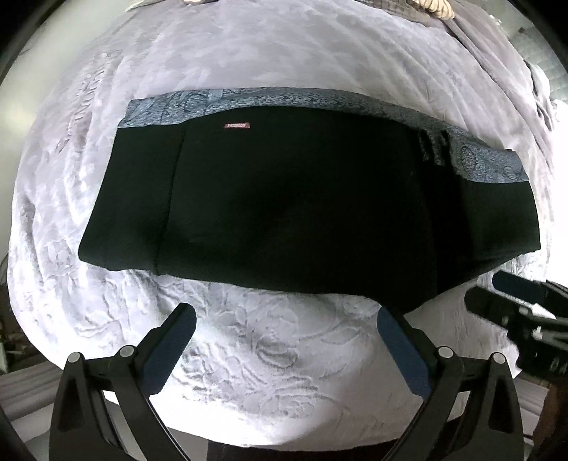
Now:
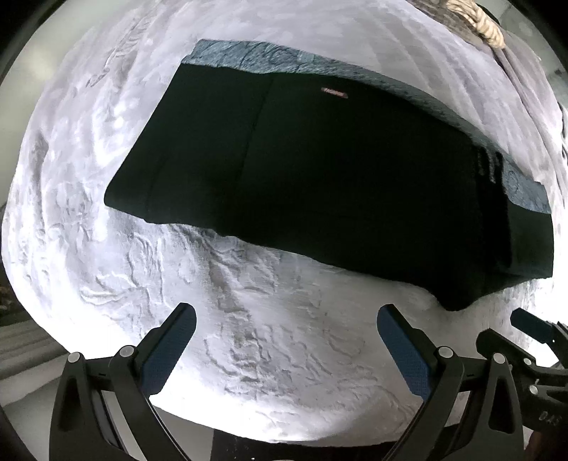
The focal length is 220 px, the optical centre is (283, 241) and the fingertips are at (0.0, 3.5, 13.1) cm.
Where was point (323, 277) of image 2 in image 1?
[246, 299]
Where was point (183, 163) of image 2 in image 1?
[125, 220]
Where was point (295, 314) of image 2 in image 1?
[225, 333]
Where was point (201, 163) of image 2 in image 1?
[137, 218]
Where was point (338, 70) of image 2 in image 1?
[240, 101]
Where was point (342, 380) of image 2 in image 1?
[278, 389]
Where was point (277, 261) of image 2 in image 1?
[206, 290]
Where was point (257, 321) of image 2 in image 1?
[198, 340]
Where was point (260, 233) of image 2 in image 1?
[190, 268]
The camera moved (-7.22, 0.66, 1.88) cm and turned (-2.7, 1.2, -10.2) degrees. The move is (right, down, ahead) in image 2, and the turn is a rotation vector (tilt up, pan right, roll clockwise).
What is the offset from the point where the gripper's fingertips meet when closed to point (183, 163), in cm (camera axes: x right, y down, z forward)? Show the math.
Match in image 1: (125, 220)
Lens distortion: too large to triangulate
Estimated depth ≈ 16.4 cm
Right of the camera ≈ -8.5 cm
Down from the camera ≈ -6.6 cm
Offset = (right, down, depth) - fingertips = (-8.5, -6.6, 16.4) - (0.0, 3.5, 13.1) = (-8.5, -10.1, 3.3) cm
If I closed now, would that point be between the fingertips? no
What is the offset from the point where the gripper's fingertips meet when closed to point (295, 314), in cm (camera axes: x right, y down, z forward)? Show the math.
Match in image 1: (225, 333)
Lens distortion: too large to triangulate
Estimated depth ≈ 14.8 cm
Right of the camera ≈ 0.8 cm
Down from the camera ≈ 5.1 cm
Offset = (right, down, depth) - fingertips = (0.8, 5.1, 14.8) - (0.0, 3.5, 13.1) = (0.8, 1.6, 1.7) cm
If I closed now, would that point be between the fingertips? no
